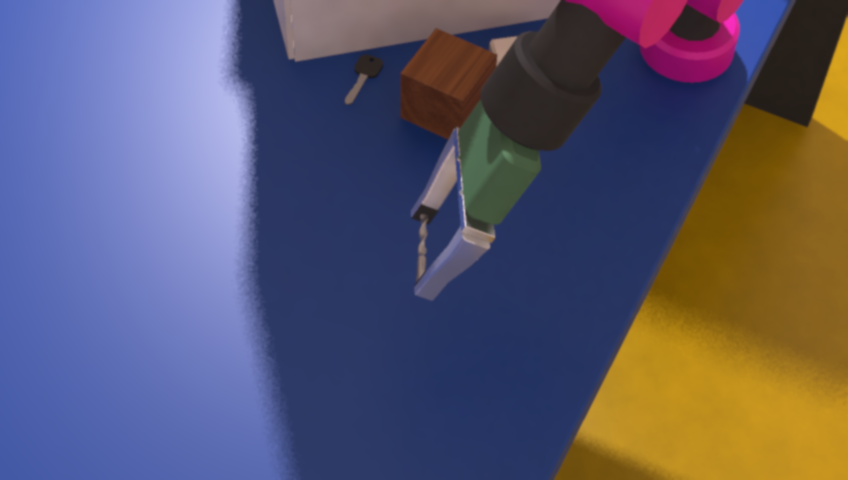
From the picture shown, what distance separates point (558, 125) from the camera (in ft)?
3.073

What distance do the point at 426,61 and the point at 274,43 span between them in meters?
0.151

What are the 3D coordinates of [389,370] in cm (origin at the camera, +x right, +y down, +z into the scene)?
(-2.4, 9.2, 109.4)

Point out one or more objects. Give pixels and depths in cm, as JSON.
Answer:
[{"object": "cube", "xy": [444, 82], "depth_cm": 117.7}]

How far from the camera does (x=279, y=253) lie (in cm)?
115.0

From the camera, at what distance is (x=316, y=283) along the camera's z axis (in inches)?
44.69

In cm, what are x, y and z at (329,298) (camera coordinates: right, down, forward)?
(-6.9, 4.3, 112.8)

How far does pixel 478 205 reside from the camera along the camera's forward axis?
0.962m

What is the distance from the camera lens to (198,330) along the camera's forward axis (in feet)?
3.642

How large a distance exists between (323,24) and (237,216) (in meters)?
0.177

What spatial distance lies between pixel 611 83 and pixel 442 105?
155mm

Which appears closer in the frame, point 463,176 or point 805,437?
point 463,176

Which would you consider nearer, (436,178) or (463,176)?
(463,176)

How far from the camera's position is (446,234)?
1.162 m

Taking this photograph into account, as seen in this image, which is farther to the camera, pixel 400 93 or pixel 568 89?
pixel 400 93

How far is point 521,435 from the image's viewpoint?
1066 mm

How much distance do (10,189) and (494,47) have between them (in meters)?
0.397

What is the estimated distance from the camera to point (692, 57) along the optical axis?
4.022ft
